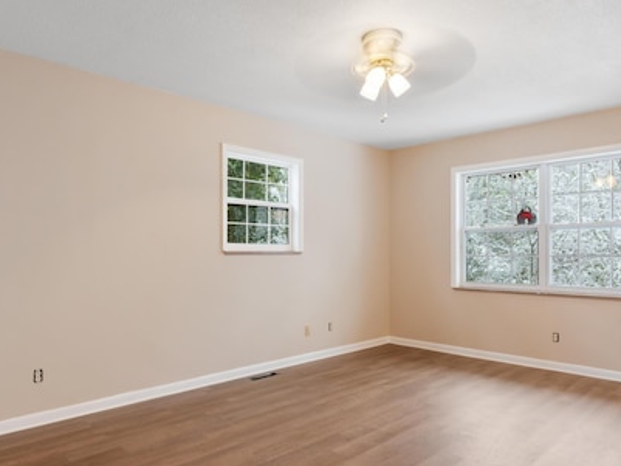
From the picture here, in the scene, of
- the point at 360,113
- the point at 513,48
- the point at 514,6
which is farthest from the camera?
the point at 360,113

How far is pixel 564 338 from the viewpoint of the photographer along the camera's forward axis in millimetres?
4640

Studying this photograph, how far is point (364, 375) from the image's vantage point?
4.51 m

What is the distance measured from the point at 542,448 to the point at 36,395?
11.2ft

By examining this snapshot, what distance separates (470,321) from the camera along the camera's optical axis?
5.37 meters

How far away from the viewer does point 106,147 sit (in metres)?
3.71

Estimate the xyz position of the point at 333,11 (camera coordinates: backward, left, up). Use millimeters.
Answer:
(-2698, -134, 1252)

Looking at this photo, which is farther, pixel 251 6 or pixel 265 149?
pixel 265 149

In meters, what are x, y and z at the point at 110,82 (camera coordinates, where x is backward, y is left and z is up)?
(-3.76, 1.58, 1.18)

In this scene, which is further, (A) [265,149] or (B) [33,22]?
(A) [265,149]

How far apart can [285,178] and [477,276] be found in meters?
2.54

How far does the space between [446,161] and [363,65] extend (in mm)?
2690

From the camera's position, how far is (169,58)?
11.1ft

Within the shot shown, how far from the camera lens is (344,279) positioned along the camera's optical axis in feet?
18.5

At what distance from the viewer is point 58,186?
345cm

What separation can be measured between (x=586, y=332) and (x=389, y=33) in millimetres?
3515

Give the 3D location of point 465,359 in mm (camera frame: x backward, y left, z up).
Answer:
(-5139, -1741, -1431)

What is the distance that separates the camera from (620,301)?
14.1 feet

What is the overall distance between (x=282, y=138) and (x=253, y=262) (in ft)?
4.48

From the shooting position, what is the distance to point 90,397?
3.52 metres

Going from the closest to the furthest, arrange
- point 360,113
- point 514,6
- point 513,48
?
point 514,6 < point 513,48 < point 360,113

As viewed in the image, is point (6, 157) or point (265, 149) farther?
point (265, 149)

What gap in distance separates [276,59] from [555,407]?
335cm
